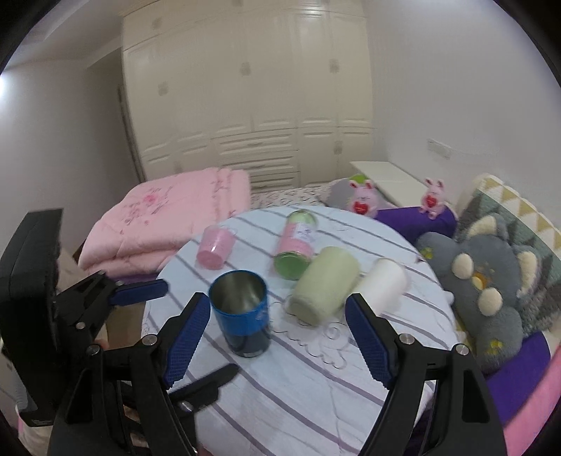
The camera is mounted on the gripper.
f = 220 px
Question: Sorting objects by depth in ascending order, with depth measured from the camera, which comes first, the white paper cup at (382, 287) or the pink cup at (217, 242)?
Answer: The white paper cup

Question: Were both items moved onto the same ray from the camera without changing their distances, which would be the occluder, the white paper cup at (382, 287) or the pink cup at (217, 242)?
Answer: The white paper cup

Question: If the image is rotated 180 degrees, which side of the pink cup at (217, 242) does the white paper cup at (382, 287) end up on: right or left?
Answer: Left

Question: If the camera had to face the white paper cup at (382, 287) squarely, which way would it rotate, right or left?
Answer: Right

